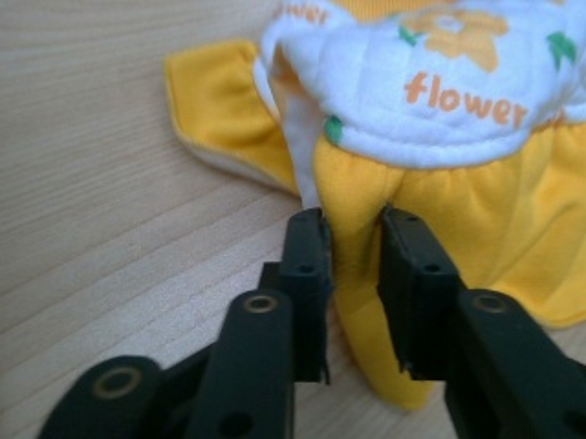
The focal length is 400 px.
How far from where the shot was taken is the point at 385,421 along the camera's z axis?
12.2 cm

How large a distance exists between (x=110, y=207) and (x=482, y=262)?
11.8cm

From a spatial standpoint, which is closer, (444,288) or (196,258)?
(444,288)

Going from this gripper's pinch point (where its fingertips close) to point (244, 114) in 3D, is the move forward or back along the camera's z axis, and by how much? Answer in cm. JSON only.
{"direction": "forward", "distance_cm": 3.1}

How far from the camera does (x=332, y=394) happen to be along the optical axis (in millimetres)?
123

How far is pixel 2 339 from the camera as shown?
0.389 feet

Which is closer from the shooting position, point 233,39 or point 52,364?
point 52,364

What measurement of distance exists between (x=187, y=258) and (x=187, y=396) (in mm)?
73

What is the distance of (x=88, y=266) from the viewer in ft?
0.42

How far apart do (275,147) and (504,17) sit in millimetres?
78

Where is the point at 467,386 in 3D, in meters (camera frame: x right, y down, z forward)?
(0.030, 0.028, 0.066)

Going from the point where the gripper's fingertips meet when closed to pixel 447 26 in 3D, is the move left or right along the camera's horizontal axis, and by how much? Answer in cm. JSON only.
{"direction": "right", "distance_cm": 2.2}

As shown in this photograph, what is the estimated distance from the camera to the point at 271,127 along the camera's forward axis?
5.48 inches

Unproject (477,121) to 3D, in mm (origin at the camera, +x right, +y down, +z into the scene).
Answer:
(42, -23, 89)

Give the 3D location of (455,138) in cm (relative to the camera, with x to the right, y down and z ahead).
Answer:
(3.8, -1.9, 9.0)

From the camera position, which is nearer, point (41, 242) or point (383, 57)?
point (383, 57)

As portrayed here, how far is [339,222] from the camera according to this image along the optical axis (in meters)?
0.10

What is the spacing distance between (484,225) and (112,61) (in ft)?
0.49

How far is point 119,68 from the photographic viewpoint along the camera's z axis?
15.9 cm

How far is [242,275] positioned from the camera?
0.13 metres

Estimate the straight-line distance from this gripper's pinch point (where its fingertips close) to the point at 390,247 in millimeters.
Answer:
28

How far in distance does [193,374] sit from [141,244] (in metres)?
0.08

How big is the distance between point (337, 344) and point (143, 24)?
150 millimetres

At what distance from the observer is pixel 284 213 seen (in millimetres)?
143

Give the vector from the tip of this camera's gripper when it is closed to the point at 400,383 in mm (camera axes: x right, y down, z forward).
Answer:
(17, 41, 3)

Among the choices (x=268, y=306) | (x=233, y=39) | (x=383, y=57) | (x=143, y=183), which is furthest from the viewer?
(x=233, y=39)

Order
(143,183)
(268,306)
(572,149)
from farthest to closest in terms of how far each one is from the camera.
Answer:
(143,183)
(572,149)
(268,306)
